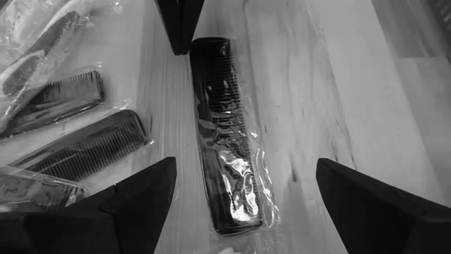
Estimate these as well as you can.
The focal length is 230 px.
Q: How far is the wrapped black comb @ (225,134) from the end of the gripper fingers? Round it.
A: Approximately 3 cm.
